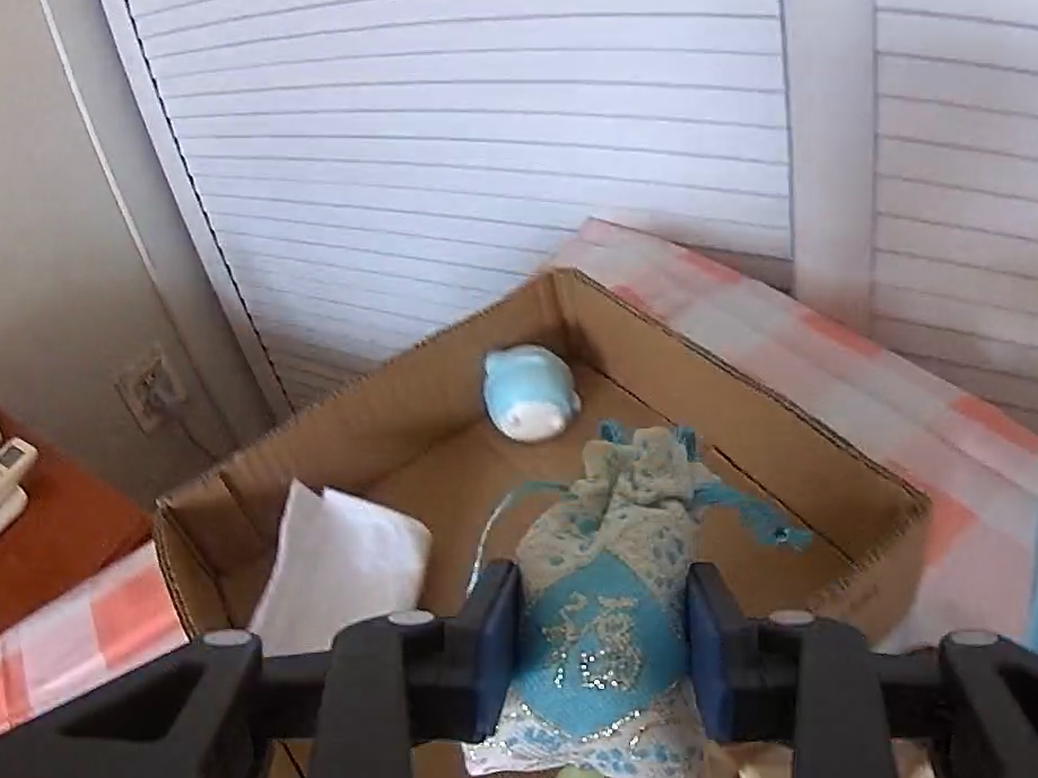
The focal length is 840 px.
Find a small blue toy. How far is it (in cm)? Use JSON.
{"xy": [529, 390], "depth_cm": 42.0}
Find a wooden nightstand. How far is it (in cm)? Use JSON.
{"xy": [77, 538], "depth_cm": 53.9}
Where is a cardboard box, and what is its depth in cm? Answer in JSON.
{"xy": [409, 435], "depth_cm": 44.2}
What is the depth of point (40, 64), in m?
0.731
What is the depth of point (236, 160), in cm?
82.0
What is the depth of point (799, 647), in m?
0.099
